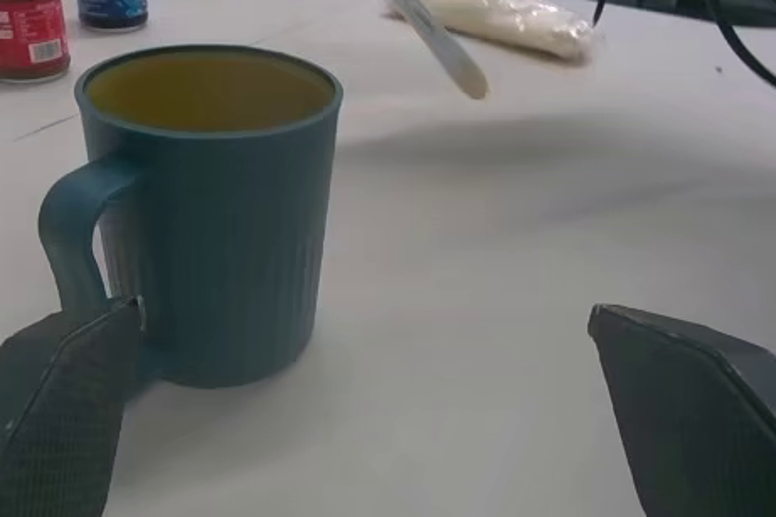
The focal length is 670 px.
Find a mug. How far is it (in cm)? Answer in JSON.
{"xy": [206, 216], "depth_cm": 18.7}
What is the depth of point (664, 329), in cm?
8.4
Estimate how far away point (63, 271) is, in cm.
17.3
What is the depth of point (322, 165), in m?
0.202
